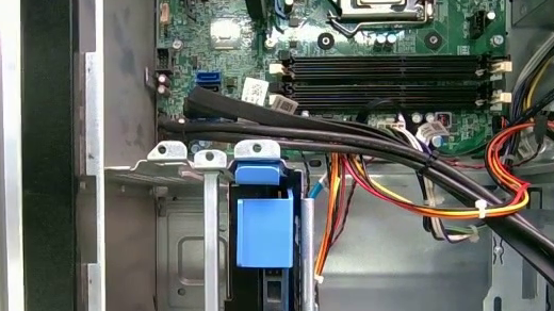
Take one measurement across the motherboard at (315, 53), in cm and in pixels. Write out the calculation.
Actual size ≈ 24.3 cm
Endpoints: (158, 53), (504, 53)
Apparent size = 504 - 158 = 346 px
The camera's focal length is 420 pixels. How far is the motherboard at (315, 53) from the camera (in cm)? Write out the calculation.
Distance from the camera = focal length × actual size / apparent size = 420 × 24.3 / 346 = 29.5 cm
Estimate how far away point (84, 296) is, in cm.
15.1
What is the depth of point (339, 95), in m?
0.289
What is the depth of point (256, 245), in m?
0.157
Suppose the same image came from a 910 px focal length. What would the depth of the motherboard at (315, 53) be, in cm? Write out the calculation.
Distance from the camera = focal length × actual size / apparent size = 910 × 24.3 / 346 = 63.9 cm
